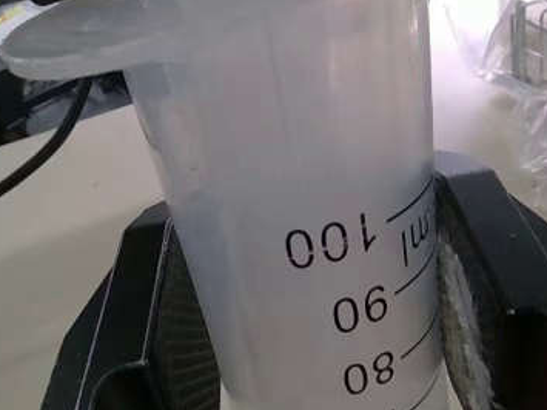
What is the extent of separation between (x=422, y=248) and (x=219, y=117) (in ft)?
0.104

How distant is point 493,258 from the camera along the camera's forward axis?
0.066 meters

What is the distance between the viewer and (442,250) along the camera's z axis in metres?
0.081

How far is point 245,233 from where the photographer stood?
0.234 feet

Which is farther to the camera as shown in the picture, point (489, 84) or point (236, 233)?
point (489, 84)

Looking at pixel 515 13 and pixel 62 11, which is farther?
pixel 515 13

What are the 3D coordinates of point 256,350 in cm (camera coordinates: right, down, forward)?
(-0.2, 1.9, 8.0)

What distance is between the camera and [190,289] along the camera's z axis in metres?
0.082

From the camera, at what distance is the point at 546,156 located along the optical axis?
0.356 m

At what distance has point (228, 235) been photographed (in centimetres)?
7.2

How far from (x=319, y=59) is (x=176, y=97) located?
0.053 feet

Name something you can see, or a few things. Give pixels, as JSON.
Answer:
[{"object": "clear barrel", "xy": [307, 185]}]

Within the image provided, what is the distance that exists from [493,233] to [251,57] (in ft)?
0.109

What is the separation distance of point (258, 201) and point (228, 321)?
0.063ft

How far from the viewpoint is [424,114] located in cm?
7.5

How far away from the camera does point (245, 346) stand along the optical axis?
80 mm

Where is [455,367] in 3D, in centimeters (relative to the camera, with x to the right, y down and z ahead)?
(2.5, 2.2, 8.5)
